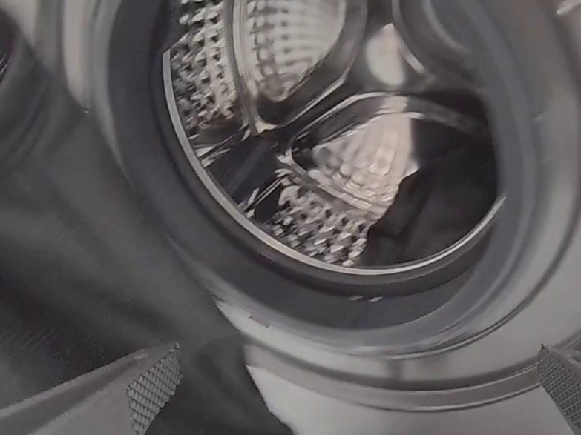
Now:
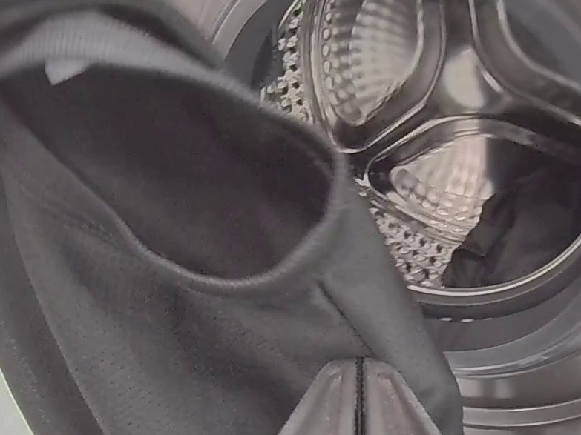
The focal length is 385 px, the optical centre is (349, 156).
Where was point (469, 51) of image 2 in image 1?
[390, 28]
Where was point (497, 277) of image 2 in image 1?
[409, 256]
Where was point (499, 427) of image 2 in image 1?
[411, 410]
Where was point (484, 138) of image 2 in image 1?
[407, 117]
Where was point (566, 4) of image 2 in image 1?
out of view
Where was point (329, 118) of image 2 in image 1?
[251, 92]
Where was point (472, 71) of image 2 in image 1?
[394, 49]
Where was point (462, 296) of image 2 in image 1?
[371, 275]
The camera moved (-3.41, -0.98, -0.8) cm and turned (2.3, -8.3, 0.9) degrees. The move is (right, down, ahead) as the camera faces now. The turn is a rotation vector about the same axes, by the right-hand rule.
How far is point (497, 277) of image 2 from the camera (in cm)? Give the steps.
Same point in image 1: (409, 256)
Lens distortion: too large to triangulate
Estimated depth ≈ 35.0 cm
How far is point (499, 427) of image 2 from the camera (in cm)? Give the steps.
Same point in image 1: (411, 410)
Lens distortion: too large to triangulate
Estimated depth ≈ 27.6 cm
